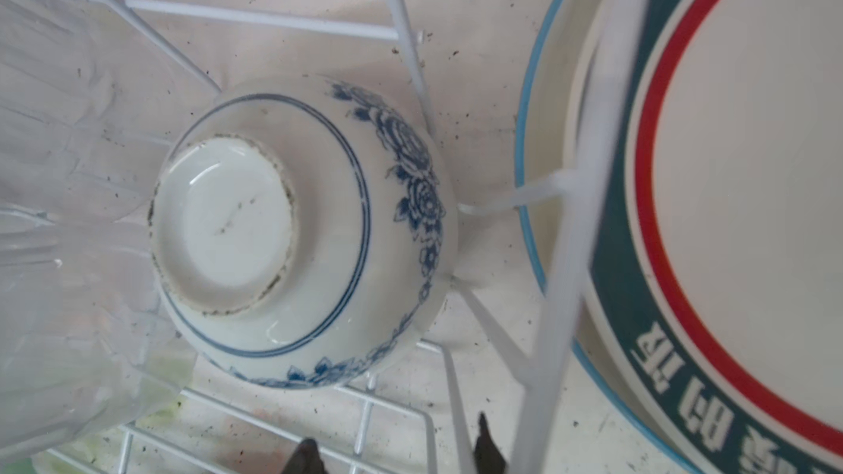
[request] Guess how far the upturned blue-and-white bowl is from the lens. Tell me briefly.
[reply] Depth: 0.103 meters.
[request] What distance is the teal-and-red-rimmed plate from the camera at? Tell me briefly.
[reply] That's 0.118 meters.
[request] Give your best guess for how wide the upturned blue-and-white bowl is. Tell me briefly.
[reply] Around 0.093 meters, I'd say.
